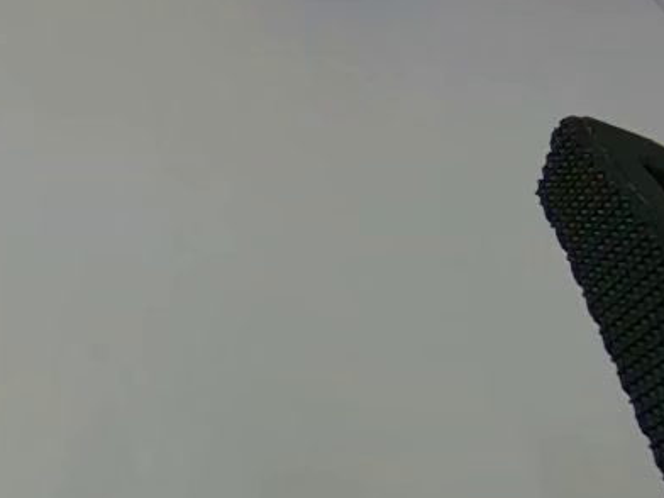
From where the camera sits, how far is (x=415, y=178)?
14.67 inches

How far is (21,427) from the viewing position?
26.7 cm

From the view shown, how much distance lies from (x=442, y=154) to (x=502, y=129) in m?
0.029

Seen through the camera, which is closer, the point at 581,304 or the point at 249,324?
the point at 249,324

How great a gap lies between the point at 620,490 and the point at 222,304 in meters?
0.108

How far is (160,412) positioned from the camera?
0.279m

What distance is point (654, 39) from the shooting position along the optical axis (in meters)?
0.467

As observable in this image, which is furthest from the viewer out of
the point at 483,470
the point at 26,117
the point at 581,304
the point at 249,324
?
the point at 26,117

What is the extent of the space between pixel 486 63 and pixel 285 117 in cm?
8.9

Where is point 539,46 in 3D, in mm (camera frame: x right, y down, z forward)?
(75, -77, 451)

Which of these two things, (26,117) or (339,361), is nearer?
(339,361)

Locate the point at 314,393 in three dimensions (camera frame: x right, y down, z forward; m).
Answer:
(-0.006, 0.037, 0.294)

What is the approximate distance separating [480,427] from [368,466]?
0.033m

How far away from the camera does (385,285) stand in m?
0.331

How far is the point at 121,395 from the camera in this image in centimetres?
28.1

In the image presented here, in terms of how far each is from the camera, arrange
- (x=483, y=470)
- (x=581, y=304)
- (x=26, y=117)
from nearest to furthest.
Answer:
(x=483, y=470)
(x=581, y=304)
(x=26, y=117)

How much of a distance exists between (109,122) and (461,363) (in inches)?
5.65

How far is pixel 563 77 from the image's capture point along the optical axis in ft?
1.427

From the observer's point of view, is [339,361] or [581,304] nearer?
[339,361]

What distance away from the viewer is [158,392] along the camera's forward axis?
0.932 ft

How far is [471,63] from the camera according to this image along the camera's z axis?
1.428ft

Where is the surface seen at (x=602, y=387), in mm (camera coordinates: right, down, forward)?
(67, 35, 314)

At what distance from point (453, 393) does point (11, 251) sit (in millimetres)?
128
